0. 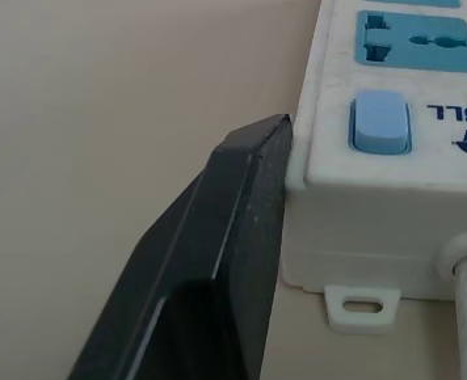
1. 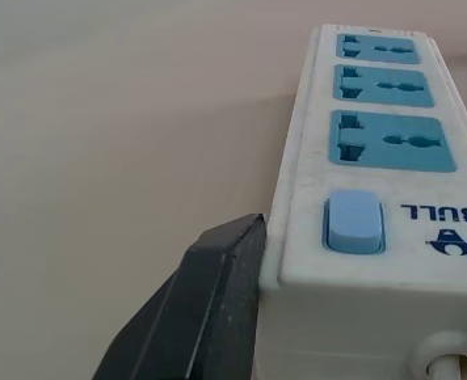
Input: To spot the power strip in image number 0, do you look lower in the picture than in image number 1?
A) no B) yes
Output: A
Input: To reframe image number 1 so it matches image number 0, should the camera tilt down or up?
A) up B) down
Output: B
